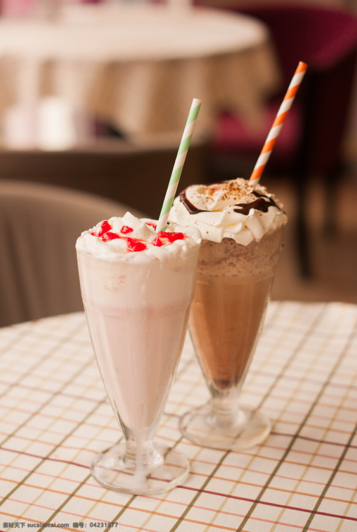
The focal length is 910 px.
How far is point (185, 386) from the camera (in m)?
0.797
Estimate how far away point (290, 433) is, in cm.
71.8
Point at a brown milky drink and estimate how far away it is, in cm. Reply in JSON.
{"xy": [229, 302], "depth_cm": 69.2}
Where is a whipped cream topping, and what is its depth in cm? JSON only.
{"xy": [137, 241], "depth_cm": 61.9}
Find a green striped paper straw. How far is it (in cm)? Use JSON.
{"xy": [178, 165], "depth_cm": 63.1}
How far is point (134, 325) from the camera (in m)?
0.620
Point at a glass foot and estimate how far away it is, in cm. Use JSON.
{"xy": [139, 474], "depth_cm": 66.1}
